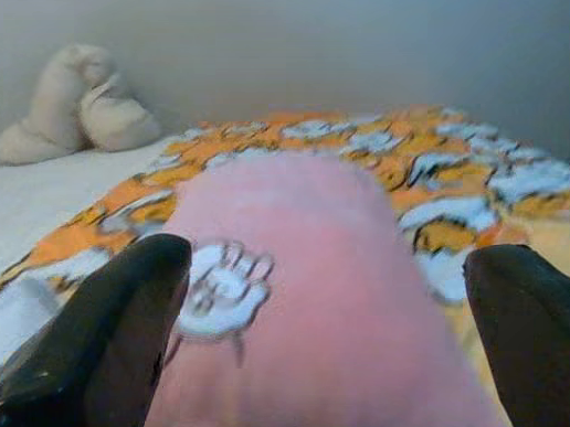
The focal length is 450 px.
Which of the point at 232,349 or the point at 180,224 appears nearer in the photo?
the point at 232,349

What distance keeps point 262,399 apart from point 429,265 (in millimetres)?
320

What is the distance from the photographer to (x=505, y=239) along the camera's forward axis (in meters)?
0.542

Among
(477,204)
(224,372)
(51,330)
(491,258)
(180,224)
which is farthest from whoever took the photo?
(477,204)

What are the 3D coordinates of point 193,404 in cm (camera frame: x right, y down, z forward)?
(-4.9, 10.4, 24.3)

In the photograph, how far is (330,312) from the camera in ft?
0.883

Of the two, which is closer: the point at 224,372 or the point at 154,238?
the point at 154,238

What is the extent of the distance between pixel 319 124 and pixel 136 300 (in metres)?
1.303

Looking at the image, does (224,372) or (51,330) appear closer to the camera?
(51,330)

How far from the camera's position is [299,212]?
0.360 meters

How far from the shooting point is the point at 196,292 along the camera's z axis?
0.282 metres

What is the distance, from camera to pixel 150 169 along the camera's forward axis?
1.055 m

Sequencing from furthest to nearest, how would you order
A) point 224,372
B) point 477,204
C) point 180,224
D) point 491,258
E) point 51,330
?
point 477,204 → point 180,224 → point 224,372 → point 491,258 → point 51,330

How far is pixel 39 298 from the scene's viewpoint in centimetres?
39.9

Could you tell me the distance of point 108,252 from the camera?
25.32 inches

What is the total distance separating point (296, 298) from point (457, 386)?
0.107 meters

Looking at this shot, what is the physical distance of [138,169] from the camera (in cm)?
108.2

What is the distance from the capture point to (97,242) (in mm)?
682

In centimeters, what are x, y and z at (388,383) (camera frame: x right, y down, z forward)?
(5.8, 9.5, 24.9)

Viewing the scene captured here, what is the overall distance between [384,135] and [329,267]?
89.5cm

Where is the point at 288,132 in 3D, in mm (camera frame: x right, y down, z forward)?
(12, -221, 1260)

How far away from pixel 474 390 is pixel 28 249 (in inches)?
26.38

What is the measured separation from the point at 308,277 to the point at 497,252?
0.202 metres
